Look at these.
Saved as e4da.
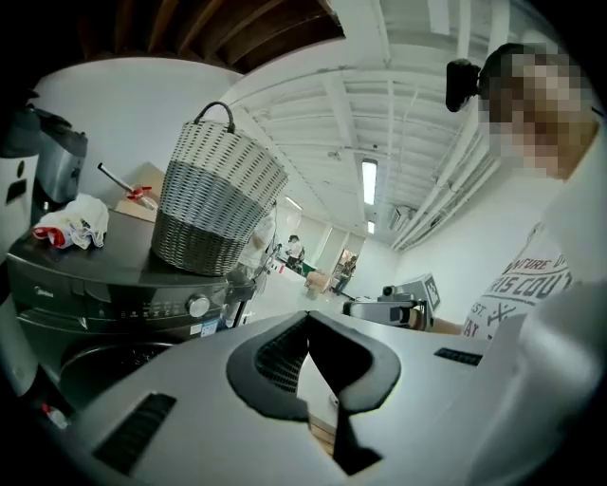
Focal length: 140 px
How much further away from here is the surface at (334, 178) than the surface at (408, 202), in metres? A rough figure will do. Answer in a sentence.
From the viewpoint, the surface at (334, 178) is farther than the surface at (408, 202) by approximately 0.6 metres.
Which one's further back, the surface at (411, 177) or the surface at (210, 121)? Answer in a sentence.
Of the surface at (411, 177) and the surface at (210, 121), the camera is farther from the surface at (411, 177).
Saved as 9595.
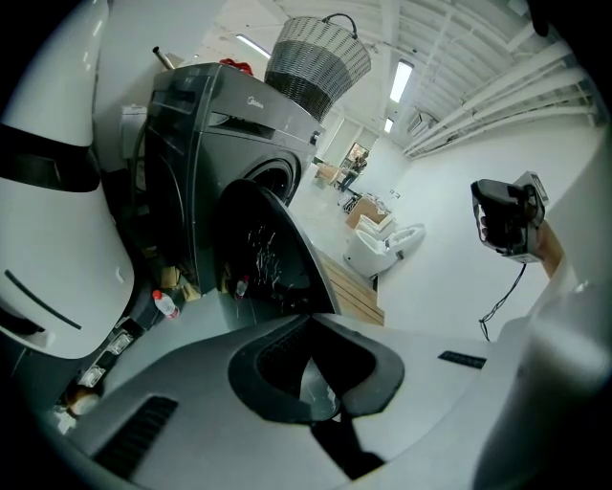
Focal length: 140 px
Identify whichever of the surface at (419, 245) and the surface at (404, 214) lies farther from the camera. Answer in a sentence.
Of the surface at (419, 245) and the surface at (404, 214), the one farther from the camera is the surface at (404, 214).
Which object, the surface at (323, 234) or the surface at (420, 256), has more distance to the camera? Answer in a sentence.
Comparing the surface at (323, 234) with the surface at (420, 256), the object at greater depth is the surface at (323, 234).
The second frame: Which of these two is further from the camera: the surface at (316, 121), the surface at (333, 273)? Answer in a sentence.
Of the pair the surface at (316, 121) and the surface at (333, 273), the one farther out is the surface at (333, 273).
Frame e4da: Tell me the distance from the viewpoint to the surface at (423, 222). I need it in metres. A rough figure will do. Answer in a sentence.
Measured from the camera, the surface at (423, 222) is 2.1 metres away.
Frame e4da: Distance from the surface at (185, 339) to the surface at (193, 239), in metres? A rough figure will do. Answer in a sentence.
The actual distance between the surface at (193, 239) and the surface at (185, 339) is close to 0.3 metres.
